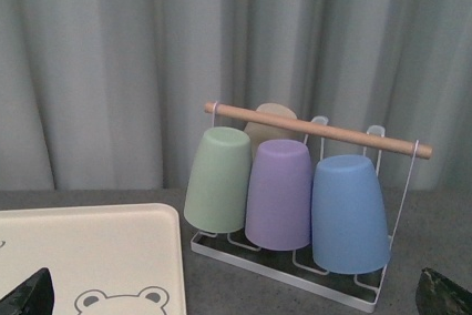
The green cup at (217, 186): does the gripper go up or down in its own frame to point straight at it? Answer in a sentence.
You'd move down.
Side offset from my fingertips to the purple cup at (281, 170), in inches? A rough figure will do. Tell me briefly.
Looks like 3 inches to the right.
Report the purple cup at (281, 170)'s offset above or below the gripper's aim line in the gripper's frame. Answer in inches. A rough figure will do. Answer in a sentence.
Shift 6 inches down.
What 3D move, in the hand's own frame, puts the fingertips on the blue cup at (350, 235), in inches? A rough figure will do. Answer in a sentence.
The gripper should go 6 inches to the right, 7 inches down and 10 inches forward.
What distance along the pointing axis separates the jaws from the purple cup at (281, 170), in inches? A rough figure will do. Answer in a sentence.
It's 12 inches.
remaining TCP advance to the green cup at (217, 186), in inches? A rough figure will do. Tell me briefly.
Around 13 inches to go.
